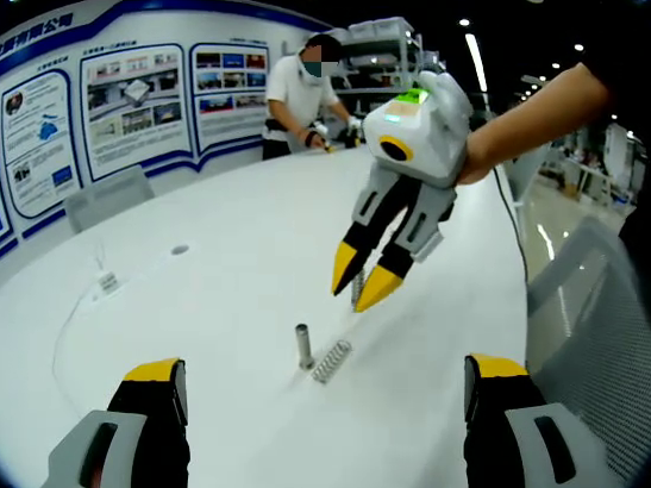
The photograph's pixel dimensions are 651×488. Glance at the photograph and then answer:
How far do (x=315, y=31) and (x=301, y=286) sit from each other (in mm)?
3749

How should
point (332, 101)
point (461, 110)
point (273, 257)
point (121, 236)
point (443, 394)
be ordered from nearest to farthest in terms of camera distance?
point (461, 110) → point (443, 394) → point (273, 257) → point (121, 236) → point (332, 101)

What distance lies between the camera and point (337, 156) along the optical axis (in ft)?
4.156

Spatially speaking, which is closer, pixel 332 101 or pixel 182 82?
pixel 332 101

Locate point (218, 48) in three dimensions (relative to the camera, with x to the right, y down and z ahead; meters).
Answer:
(-1.022, -1.890, 1.720)

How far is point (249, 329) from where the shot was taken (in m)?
0.284

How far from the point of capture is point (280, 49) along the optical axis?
2.293 m

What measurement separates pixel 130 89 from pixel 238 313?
7.089ft

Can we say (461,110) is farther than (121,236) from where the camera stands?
No

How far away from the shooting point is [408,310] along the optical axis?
303mm

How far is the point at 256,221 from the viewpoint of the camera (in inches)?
22.09

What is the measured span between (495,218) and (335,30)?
106.13 inches

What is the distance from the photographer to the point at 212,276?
0.381 m

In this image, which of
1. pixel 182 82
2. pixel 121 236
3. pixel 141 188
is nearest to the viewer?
pixel 121 236

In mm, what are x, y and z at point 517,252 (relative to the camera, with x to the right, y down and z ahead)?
(383, 18, 397)

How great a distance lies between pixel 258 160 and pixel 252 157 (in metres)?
0.090

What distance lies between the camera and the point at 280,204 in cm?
65.9

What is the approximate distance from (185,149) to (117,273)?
1954 millimetres

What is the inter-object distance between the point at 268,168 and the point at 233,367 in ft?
3.282

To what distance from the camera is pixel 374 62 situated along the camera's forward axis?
2.920m

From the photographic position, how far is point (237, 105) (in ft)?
7.150

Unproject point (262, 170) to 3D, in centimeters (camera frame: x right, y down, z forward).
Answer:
(-28.0, -32.6, 106.4)

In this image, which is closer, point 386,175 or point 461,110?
point 461,110
